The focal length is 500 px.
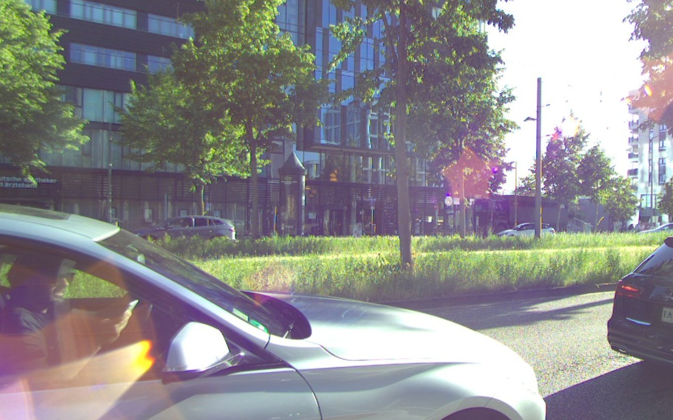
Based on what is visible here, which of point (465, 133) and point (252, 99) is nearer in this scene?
point (252, 99)

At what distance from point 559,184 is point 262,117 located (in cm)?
3055

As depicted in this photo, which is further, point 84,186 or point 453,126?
point 84,186

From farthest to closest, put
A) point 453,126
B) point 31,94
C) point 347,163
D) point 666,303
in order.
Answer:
point 347,163, point 31,94, point 453,126, point 666,303

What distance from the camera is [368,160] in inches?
2183

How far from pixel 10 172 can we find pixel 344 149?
27150 mm

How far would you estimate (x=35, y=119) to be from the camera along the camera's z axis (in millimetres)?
25360

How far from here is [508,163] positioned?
36.8 metres

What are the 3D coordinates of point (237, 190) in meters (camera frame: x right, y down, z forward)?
(-8.55, -1.63, 45.13)

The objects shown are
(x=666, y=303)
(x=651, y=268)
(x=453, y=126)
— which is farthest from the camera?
(x=453, y=126)

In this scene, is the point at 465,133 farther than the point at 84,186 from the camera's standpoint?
No

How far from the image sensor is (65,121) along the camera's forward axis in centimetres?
2992

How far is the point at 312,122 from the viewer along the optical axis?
2157 centimetres

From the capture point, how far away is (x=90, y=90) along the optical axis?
40628 millimetres

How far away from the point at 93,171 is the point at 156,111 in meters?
12.4

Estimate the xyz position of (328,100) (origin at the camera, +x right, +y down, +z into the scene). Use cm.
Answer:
(-12, -192, 911)

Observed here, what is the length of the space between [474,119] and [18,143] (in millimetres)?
22264

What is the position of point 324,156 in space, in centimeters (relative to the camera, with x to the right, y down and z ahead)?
(-120, -587, 5775)

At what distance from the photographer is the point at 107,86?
40909mm

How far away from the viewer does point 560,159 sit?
41.9 meters

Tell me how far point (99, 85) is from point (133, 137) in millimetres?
15545

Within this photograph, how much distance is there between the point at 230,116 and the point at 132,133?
12.2 meters

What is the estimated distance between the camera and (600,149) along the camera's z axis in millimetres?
26839
